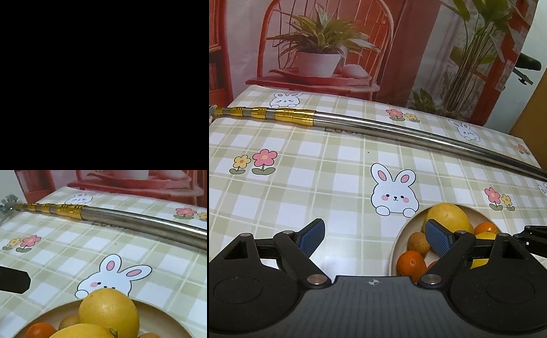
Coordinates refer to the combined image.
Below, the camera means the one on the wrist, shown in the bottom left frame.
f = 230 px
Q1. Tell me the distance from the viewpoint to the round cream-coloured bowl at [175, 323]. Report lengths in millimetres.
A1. About 190 millimeters

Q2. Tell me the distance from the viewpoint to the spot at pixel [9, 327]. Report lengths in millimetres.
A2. About 254 millimeters

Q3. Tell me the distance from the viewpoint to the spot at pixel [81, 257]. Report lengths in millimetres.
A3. About 346 millimeters

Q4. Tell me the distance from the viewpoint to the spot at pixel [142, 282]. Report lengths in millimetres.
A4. About 280 millimeters

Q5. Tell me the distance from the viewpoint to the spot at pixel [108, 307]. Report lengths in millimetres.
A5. About 183 millimeters

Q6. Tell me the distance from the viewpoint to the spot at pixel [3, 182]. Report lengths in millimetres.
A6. About 1235 millimeters

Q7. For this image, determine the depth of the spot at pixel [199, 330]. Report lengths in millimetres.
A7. About 208 millimeters

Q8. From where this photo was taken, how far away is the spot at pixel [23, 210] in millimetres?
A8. About 572 millimeters

